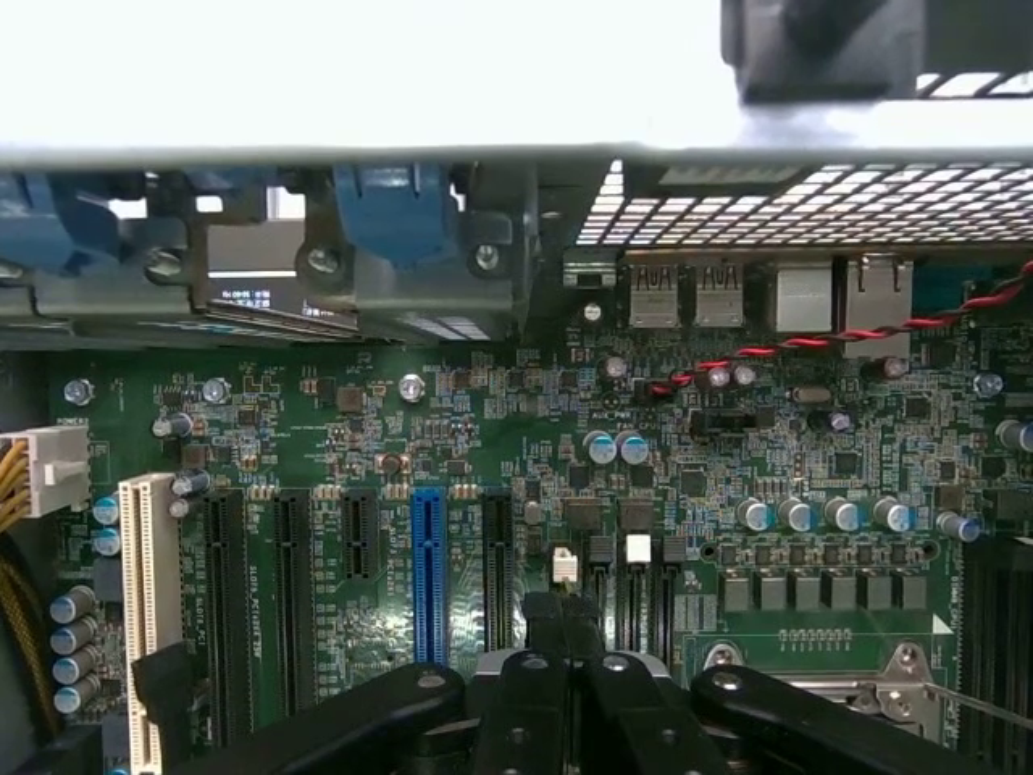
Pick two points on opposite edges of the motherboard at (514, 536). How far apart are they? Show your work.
Actual size ≈ 28.0 cm
Edges: (60, 560), (979, 512)
Apparent size = √((979 − 60)² + (560 − 512)²) = 920 px
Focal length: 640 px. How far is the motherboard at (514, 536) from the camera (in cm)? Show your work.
Depth = focal length × actual size ÷ apparent size = 640 × 28.0 ÷ 920 = 19.5 cm
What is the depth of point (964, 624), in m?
0.19
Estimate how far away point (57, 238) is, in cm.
6.8
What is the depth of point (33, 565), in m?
0.18
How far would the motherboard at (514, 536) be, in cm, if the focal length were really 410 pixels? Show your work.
Depth = focal length × actual size ÷ apparent size = 410 × 28.0 ÷ 920 = 12.5 cm
